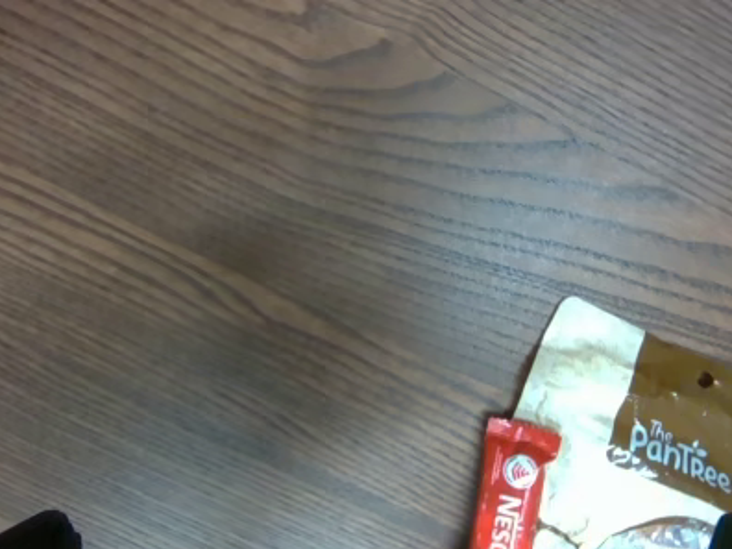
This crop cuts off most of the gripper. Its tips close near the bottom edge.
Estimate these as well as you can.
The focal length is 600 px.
The axial distance from the jaws to the beige snack bag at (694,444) is 15.7 centimetres.
Relative to the jaws, the side-to-side position of the red Nescafe stick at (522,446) is 6.2 centimetres right.
The left-right offset of the beige snack bag with respect to the end effector is 14.3 centimetres right.
Along the gripper's pointing direction, the red Nescafe stick lies ahead of the fingertips by 15.4 centimetres.
